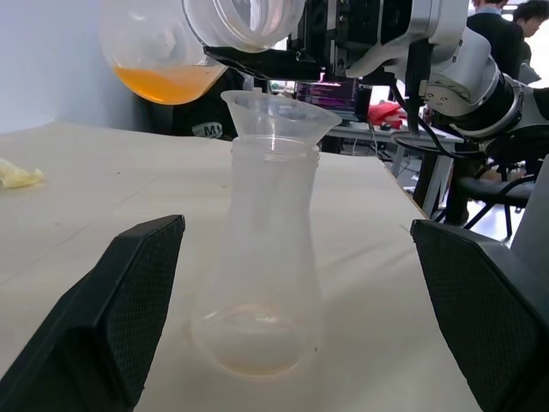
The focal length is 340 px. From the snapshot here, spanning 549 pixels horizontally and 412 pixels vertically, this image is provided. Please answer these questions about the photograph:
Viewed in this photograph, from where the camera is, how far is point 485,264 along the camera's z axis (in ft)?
0.226

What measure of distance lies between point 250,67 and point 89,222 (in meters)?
0.262

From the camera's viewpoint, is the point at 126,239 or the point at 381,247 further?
the point at 381,247

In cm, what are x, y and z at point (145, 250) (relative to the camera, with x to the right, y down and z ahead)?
(-2.8, 0.9, 7.3)

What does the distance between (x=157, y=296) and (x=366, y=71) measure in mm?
190

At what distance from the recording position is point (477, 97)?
28.6cm

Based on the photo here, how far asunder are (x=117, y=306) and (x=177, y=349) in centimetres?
15.9

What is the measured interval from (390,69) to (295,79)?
0.071m

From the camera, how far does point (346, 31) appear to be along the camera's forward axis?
0.624 feet

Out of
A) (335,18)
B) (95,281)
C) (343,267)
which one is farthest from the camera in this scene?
(343,267)

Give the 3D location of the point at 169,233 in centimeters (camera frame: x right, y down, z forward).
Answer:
(-2.8, 0.7, 9.0)

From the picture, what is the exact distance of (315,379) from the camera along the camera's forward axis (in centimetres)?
19.0

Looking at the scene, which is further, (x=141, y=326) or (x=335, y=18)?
(x=335, y=18)

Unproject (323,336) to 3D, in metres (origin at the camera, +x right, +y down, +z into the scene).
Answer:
(0.033, 0.086, 0.223)

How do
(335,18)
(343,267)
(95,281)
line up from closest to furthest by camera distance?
(95,281)
(335,18)
(343,267)

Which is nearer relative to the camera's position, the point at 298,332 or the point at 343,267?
the point at 298,332

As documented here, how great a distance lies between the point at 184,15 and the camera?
181 mm

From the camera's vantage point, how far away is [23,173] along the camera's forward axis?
17.53 inches

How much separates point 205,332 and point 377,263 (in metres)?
0.184

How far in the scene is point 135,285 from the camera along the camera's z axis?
0.221 ft

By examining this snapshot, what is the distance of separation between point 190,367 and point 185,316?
0.143 feet

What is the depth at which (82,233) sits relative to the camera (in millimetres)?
335

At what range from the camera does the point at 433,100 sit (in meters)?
0.300
